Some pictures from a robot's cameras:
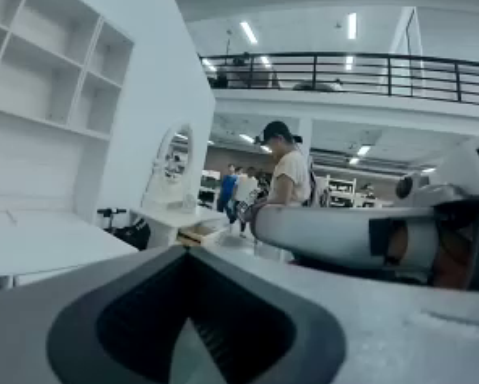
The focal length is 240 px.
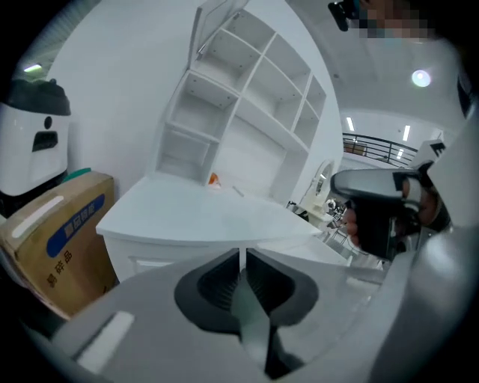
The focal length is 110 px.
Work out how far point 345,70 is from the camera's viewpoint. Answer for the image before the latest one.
about 4.27m

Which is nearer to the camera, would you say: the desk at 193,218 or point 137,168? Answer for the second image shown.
the desk at 193,218

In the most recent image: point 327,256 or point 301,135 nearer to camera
point 327,256

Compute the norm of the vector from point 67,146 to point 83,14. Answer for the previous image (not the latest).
about 0.78m

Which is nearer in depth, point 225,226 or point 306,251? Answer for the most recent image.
point 225,226

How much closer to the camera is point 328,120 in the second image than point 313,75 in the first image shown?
3.04m

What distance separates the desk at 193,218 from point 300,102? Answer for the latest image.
about 0.95m

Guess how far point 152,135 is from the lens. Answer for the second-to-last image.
about 1.90m

